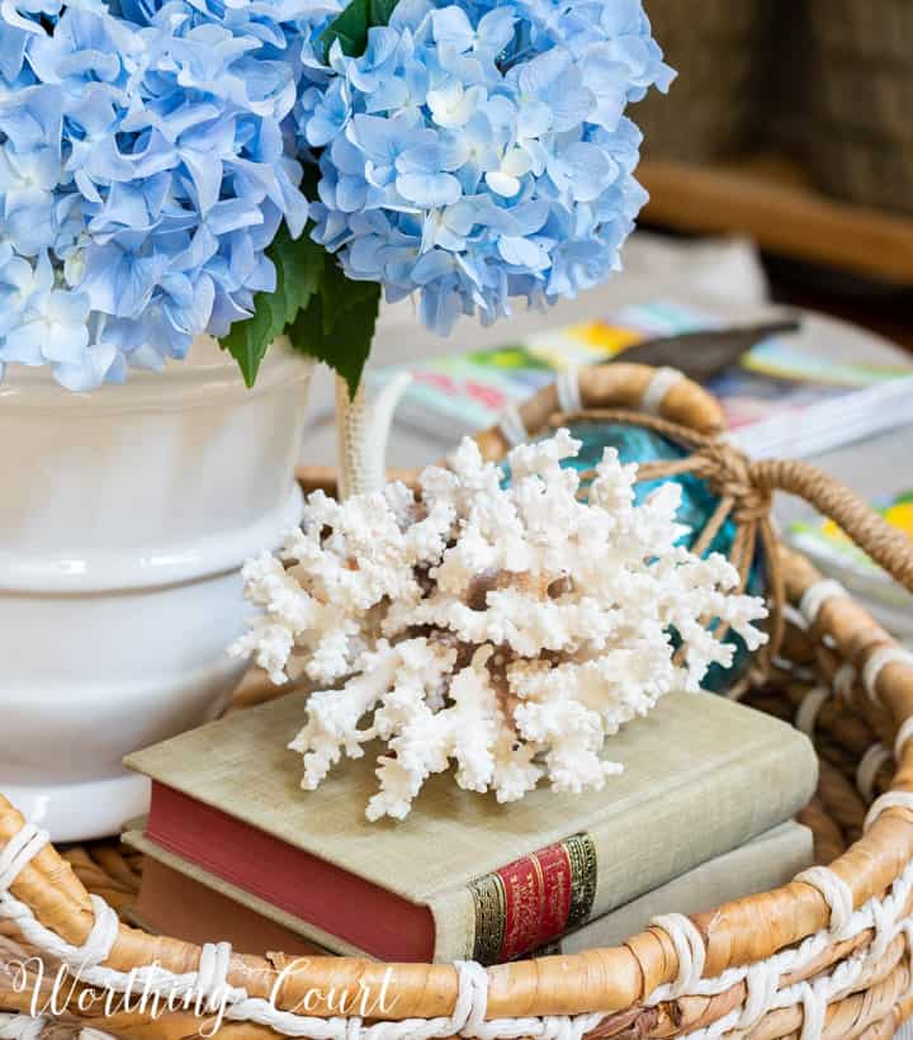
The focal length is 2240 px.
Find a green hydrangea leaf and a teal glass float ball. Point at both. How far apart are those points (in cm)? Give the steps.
Green hydrangea leaf: pixel (278, 302), depth ≈ 67.6 cm
Teal glass float ball: pixel (687, 513), depth ≈ 82.5 cm
Difference in the image plane ≈ 15.3 cm
Depth difference = 82.5 − 67.6 = 14.9 cm
Straight-line distance = √(difference in the image plane² + depth difference²) = √(15.3² + 14.9²) = 21.4 cm
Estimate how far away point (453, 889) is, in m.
0.63
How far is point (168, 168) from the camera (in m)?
0.62
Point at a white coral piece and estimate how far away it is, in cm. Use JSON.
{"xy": [487, 620], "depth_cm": 66.2}
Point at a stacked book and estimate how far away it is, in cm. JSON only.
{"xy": [466, 840], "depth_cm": 65.5}
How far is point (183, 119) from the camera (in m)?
0.62
